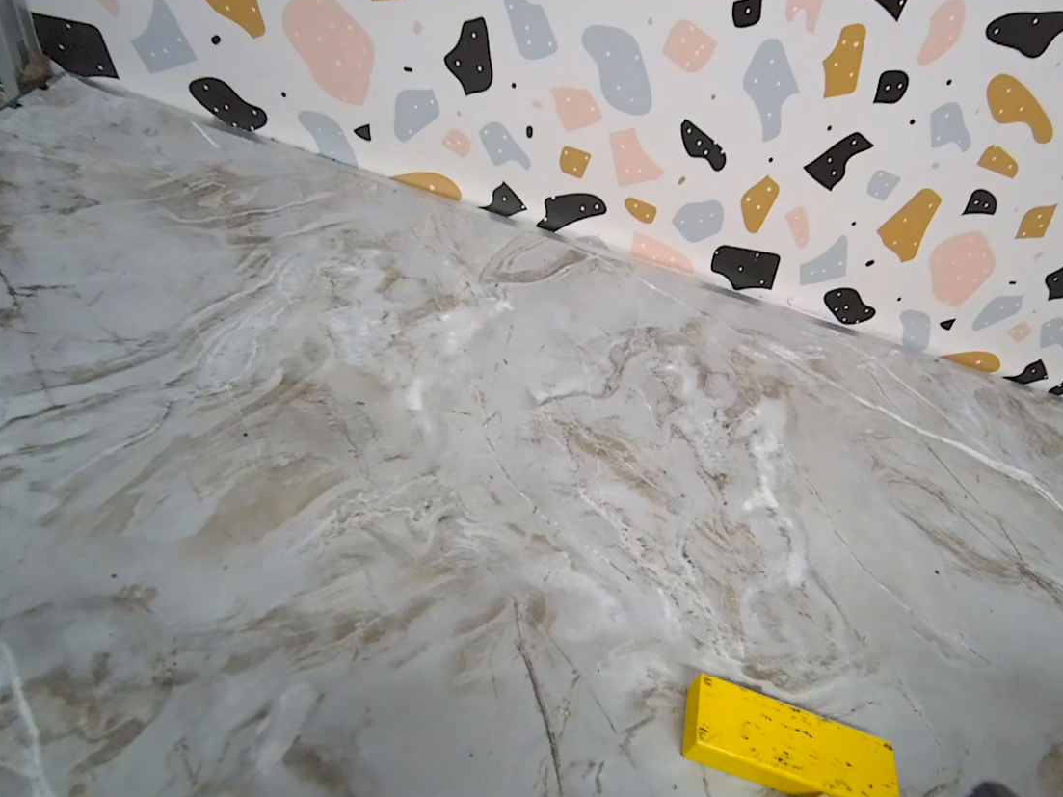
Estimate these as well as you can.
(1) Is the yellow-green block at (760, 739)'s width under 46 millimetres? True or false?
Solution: True
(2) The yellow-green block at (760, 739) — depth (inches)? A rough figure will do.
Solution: 10 inches from the camera.
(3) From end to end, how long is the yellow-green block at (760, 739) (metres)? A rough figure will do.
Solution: 0.09 metres, roughly.
